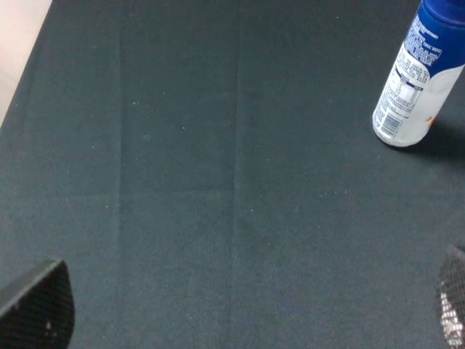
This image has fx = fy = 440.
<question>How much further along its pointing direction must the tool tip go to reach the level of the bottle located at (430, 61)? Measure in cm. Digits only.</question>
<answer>22.9</answer>
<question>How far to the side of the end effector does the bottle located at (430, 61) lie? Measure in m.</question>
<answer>right by 0.139</answer>
